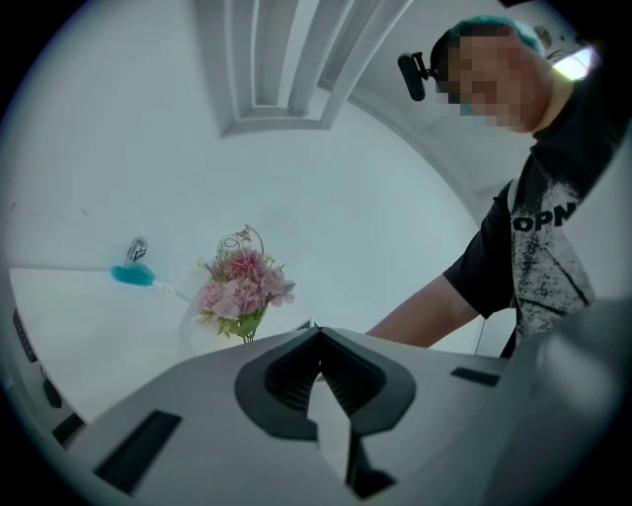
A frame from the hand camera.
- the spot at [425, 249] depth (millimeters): 963
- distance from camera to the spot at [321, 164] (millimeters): 794
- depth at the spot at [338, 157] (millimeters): 833
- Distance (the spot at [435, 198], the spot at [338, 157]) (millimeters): 978
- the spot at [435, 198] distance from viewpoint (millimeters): 1090
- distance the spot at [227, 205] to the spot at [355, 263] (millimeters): 717
